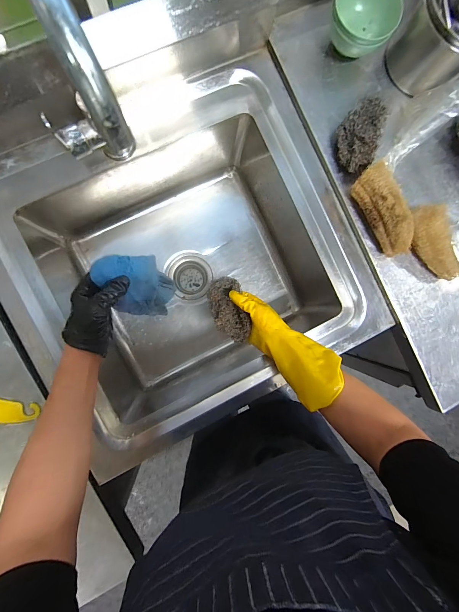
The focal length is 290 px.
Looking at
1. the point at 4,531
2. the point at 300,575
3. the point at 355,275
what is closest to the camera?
the point at 300,575

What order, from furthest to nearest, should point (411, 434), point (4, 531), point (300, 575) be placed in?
point (411, 434) → point (4, 531) → point (300, 575)

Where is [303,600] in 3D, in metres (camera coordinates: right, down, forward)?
(0.045, 0.179, 0.177)

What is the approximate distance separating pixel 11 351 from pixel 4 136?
0.333m

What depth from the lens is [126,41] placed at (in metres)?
0.409

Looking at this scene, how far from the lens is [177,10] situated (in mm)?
410

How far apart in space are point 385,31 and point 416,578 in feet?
2.307

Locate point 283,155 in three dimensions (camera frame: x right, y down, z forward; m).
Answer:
(0.098, -0.276, 0.533)

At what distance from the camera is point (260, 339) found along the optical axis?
1.628 feet

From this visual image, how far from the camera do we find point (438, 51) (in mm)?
469

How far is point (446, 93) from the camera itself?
462mm

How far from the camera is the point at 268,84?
528mm

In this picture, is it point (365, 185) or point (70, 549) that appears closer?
point (70, 549)

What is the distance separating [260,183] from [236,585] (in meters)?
0.730

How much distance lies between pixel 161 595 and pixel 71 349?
0.266 metres

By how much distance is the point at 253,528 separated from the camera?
0.839ft

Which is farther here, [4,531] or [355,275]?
[355,275]

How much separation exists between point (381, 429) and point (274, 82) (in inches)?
23.21

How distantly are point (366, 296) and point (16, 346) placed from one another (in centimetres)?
61.3

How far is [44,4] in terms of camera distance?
0.175 meters

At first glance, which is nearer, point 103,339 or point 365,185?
point 103,339

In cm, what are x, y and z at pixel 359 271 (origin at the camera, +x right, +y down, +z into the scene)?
(24.2, -6.4, 54.2)

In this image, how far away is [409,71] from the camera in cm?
52.3
